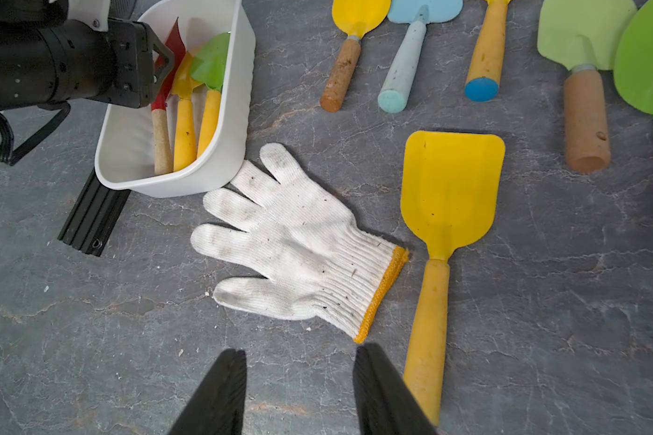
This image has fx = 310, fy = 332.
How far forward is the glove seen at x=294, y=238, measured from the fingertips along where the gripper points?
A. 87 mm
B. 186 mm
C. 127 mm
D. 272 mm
B. 186 mm
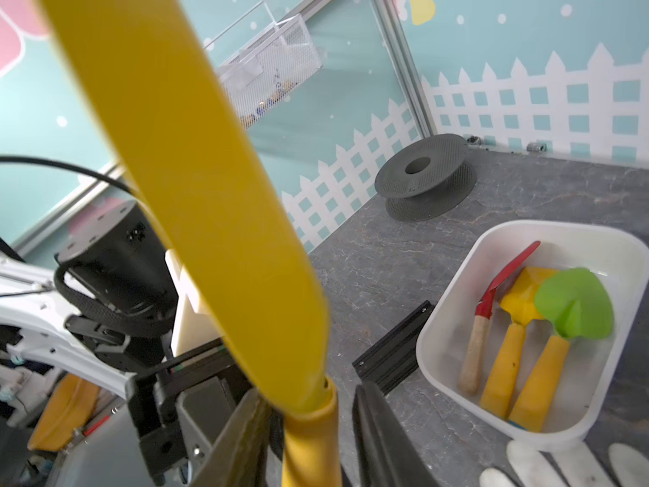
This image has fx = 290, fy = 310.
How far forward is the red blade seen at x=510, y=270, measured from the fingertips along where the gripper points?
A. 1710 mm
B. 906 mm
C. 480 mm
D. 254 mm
D. 254 mm
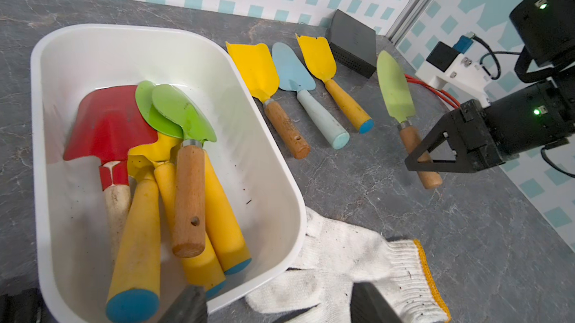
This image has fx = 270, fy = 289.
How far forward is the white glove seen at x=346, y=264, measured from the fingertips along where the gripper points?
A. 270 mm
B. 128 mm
B. 128 mm
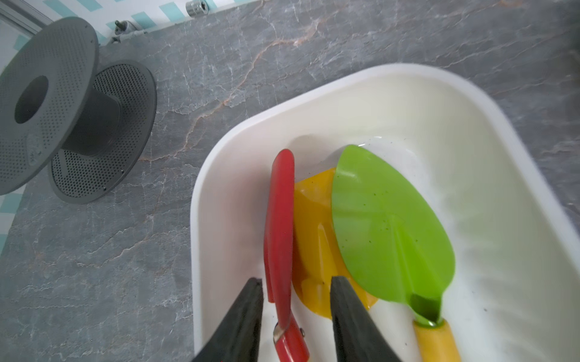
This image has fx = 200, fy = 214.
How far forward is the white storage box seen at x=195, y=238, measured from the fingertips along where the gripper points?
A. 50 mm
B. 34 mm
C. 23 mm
C. 23 mm
